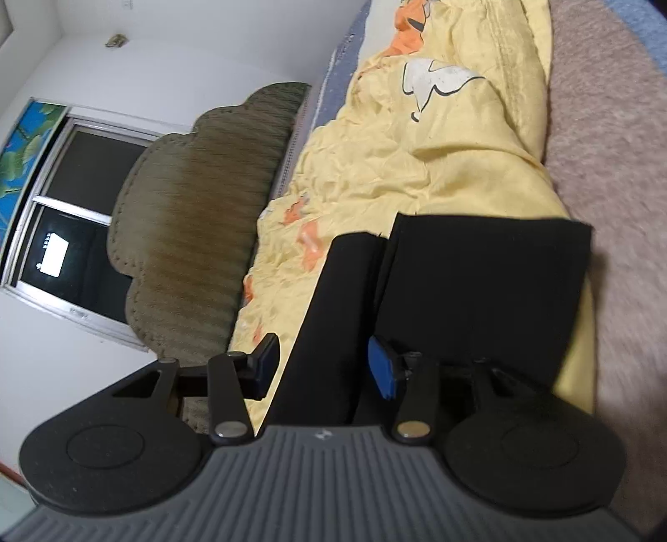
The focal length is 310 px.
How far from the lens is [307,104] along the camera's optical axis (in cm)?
130.0

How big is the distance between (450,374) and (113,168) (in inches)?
74.29

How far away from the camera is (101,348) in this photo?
121.5 cm

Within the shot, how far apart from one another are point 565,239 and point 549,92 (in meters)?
0.12

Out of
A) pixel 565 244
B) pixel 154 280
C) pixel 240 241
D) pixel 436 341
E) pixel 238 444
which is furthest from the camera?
pixel 240 241

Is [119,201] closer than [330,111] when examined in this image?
No

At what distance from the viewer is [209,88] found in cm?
158.0

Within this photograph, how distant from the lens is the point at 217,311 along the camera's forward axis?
4.547ft

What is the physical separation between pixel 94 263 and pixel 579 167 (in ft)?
5.97

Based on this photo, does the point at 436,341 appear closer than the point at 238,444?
No

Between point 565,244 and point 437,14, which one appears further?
point 437,14

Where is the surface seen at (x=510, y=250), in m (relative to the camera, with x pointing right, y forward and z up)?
(0.065, 0.096, 0.006)

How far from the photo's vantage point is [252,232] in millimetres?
1502

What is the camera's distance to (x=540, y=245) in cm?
8.6

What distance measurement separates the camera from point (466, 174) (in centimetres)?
14.4

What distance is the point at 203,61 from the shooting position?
159.8 cm

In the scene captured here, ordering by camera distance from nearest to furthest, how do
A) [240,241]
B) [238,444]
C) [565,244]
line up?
[238,444], [565,244], [240,241]

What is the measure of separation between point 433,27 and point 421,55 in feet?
0.10

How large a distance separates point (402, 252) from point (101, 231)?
1.74 metres

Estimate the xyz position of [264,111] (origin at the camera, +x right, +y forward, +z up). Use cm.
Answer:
(-36.7, 163.3, 91.7)

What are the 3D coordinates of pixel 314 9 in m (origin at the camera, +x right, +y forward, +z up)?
(-0.061, 1.209, 1.349)

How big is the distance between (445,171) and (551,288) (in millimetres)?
103

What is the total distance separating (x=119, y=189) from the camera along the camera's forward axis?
137.9 cm
